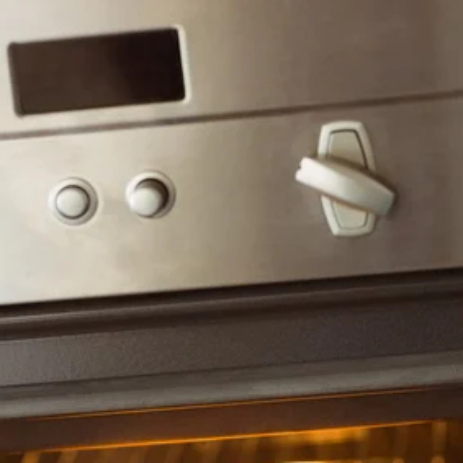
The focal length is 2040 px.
How long do you think the digital display screen is?

3.3 inches.

Please report the distance between the lens and the oven knob at (347,180).

39.8 inches.

Distance of the oven knob at (347,180) relative to the digital display screen at (97,72)?

5.4 inches.

What's the span of the oven knob at (347,180) along its longest direction?

2.3 inches.

